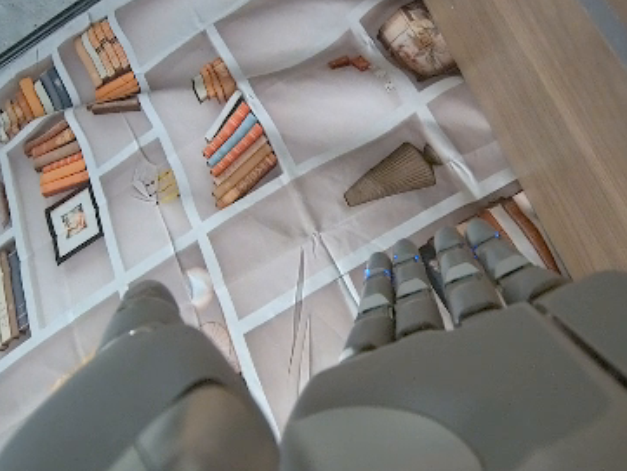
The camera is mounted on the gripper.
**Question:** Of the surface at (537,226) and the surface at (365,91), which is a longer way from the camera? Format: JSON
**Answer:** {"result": "surface at (365,91)"}

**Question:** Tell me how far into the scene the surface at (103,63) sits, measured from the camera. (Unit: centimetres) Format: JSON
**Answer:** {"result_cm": 79.5}

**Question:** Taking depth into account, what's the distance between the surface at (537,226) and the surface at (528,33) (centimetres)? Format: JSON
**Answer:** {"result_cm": 21.0}

